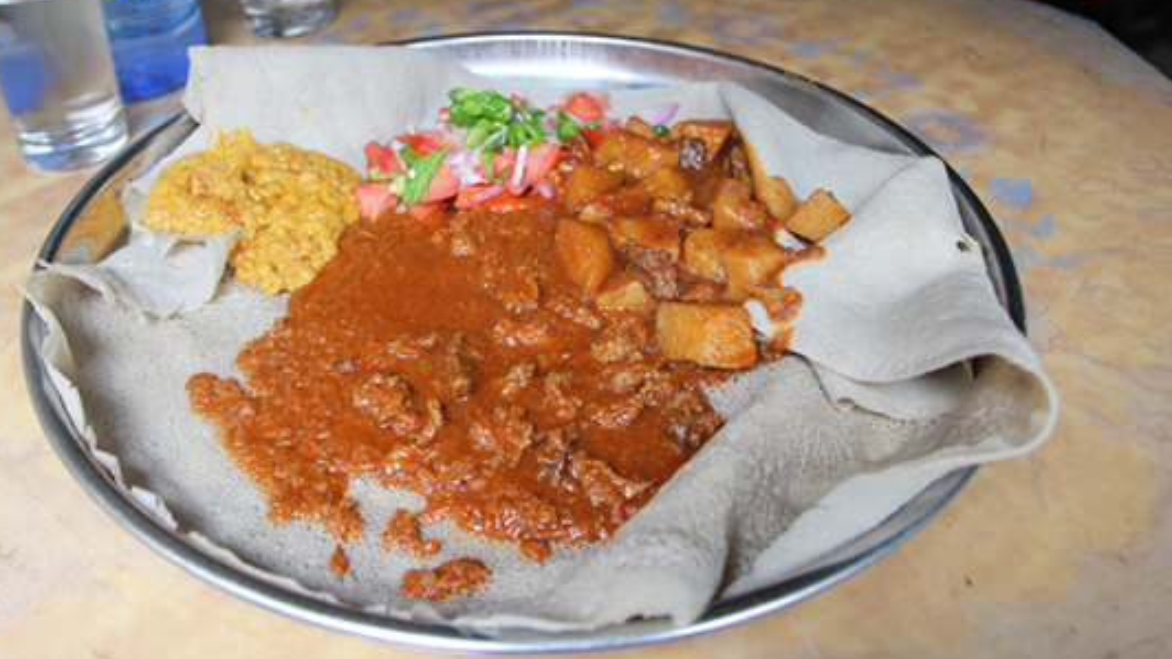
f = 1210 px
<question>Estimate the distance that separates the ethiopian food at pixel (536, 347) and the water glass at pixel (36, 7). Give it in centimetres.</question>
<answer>23.5</answer>
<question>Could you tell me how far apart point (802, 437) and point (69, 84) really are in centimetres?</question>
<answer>32.0</answer>
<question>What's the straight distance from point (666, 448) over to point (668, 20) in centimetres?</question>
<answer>30.4</answer>
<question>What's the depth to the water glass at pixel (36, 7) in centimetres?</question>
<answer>46.9</answer>
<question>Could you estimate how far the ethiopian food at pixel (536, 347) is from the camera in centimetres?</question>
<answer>43.5</answer>
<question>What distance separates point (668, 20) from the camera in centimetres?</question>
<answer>63.4</answer>
